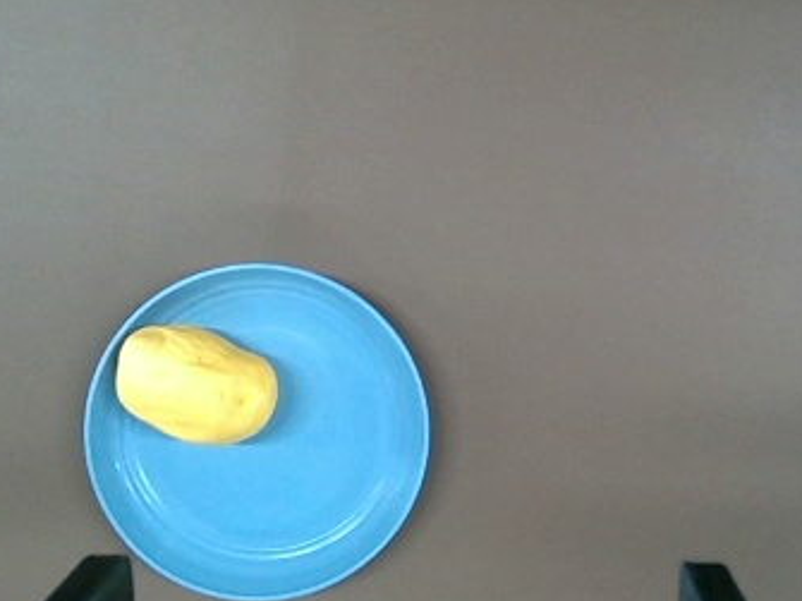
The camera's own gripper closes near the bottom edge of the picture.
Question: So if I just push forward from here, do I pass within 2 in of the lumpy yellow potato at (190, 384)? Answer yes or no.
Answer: No.

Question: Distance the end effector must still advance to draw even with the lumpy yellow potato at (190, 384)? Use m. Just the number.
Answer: 0.34

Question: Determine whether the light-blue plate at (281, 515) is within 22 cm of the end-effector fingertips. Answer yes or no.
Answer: No.

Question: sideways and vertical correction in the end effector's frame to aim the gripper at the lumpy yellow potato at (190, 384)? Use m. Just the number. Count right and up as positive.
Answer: [-0.14, -0.05]

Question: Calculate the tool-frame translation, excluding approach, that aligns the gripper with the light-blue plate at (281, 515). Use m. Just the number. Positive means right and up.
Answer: [-0.10, -0.15]

